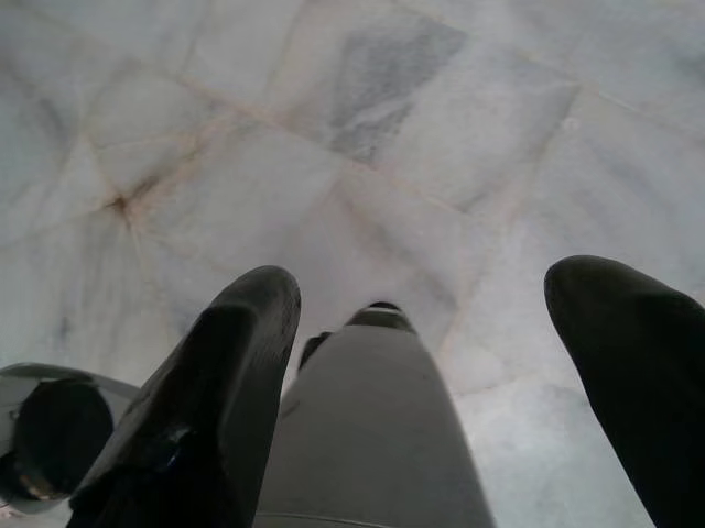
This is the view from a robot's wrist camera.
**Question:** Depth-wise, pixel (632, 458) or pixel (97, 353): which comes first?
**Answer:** Pixel (632, 458).

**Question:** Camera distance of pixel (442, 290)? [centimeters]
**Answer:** 61.8 centimetres.

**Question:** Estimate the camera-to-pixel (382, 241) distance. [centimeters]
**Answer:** 63.4 centimetres.

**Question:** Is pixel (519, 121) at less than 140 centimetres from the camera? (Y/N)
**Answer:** Y.

